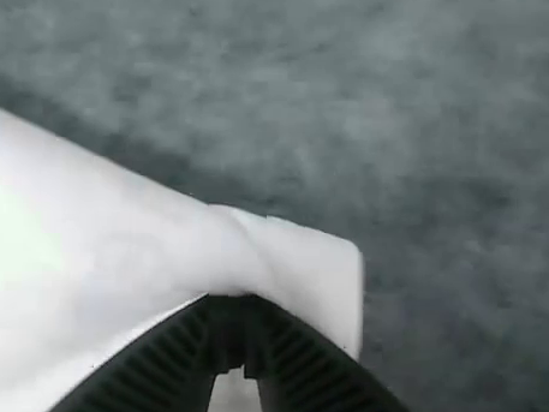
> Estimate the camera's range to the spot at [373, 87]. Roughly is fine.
Approximately 12 cm.
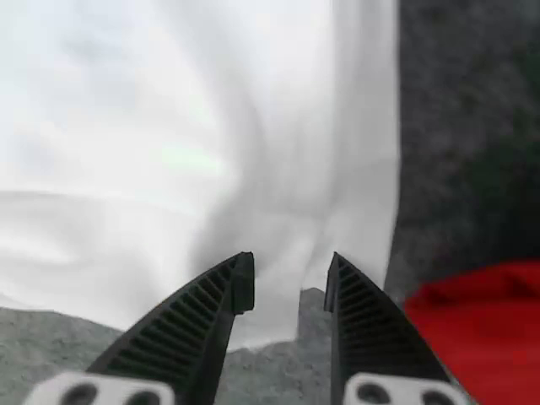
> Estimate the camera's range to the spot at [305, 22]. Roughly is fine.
Approximately 10 cm.
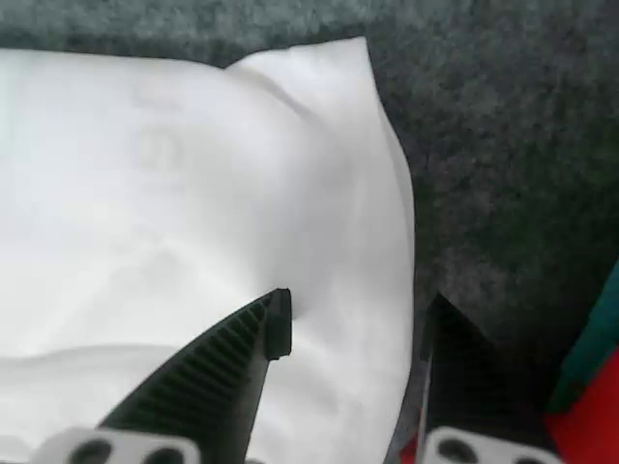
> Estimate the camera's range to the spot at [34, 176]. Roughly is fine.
Approximately 13 cm.
